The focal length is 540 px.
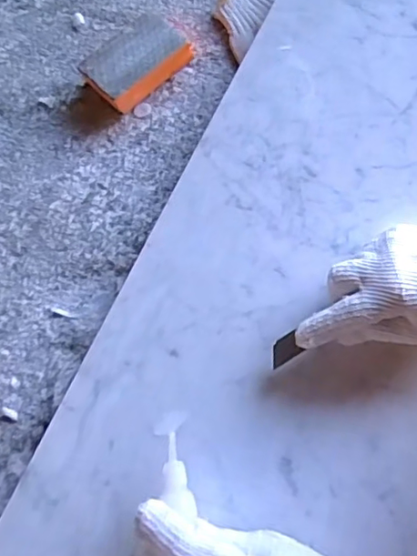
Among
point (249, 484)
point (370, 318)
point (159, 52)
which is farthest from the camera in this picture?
point (159, 52)

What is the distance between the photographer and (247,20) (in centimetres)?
51.1

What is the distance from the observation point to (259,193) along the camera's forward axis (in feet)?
1.535

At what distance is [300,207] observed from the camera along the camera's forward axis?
460 millimetres

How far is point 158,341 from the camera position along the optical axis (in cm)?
46.2

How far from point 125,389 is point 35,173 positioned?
0.217 meters

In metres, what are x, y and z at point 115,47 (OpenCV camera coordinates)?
(-0.089, -0.222, 0.507)

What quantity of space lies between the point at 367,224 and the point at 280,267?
83 mm

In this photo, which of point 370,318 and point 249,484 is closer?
point 370,318

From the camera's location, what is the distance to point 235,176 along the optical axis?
474mm

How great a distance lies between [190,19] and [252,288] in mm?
292

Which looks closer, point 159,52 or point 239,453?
point 239,453

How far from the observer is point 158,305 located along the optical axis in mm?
467

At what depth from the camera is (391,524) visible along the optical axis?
0.416 m

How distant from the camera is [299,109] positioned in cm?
47.4

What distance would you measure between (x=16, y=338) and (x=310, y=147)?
0.294 m

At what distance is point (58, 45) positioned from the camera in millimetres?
550

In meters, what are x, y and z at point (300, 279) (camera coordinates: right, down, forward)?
(0.079, 0.000, 0.453)

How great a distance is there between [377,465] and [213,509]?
123 mm

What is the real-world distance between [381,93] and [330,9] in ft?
0.342

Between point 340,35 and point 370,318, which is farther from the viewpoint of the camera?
point 340,35

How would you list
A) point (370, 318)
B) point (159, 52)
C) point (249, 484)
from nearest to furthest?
point (370, 318)
point (249, 484)
point (159, 52)

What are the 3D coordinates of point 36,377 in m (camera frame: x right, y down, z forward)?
(-0.131, 0.072, 0.494)
